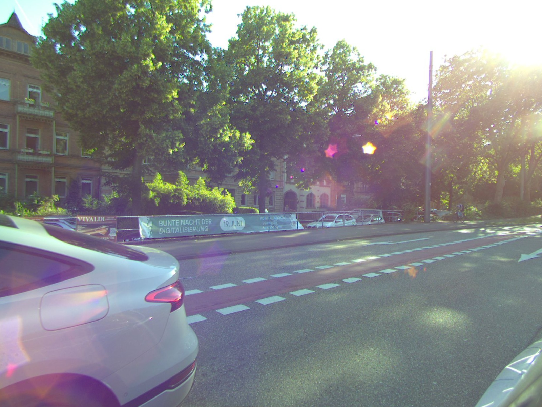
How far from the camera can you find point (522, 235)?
16.4 metres

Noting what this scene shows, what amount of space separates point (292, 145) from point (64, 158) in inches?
768

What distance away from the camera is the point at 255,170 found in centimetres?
2693

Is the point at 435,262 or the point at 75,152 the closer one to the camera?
the point at 435,262

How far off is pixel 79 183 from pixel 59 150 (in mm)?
3100

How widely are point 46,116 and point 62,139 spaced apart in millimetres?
8495

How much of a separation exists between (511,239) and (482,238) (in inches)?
39.9

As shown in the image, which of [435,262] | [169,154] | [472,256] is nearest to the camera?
[435,262]

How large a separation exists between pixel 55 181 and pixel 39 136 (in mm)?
3790

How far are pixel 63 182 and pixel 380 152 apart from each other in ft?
98.4

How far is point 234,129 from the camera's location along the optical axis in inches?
725

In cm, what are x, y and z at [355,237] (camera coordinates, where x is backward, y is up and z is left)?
(-1480, -141, -362)

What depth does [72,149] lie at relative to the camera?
92.2ft

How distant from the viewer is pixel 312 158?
29.0 metres

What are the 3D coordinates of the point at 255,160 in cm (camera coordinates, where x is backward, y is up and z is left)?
(-2315, 283, 110)

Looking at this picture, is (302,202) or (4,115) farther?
(302,202)

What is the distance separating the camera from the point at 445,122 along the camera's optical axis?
3761cm

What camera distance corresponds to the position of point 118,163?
19082 millimetres

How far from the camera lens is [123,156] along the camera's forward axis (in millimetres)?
19289

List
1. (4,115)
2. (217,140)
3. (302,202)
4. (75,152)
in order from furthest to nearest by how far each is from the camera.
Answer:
(302,202) → (75,152) → (4,115) → (217,140)

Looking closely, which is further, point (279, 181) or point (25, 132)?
point (279, 181)

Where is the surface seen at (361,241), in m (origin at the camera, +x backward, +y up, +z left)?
(-13.62, -1.43, -3.55)

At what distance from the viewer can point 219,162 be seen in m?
19.0
